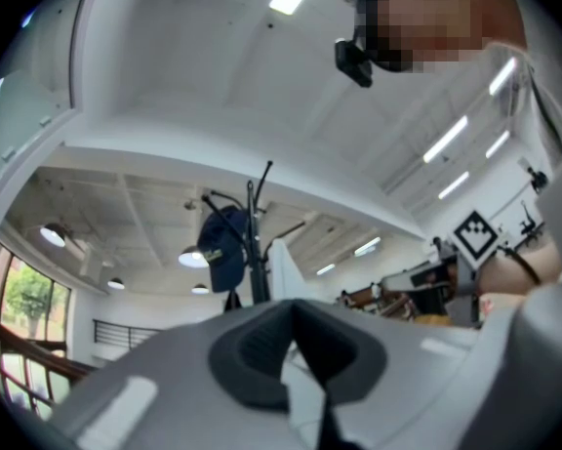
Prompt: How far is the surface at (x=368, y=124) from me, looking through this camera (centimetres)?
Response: Estimated at 216.6 centimetres.

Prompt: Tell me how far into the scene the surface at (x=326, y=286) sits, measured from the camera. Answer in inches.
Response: Roughly 258.1 inches.

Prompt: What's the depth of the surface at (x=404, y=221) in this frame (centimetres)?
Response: Roughly 311.2 centimetres.

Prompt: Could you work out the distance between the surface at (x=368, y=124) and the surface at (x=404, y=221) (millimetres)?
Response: I get 2584 millimetres.

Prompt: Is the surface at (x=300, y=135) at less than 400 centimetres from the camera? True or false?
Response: true

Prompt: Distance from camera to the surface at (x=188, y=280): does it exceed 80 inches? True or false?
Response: true

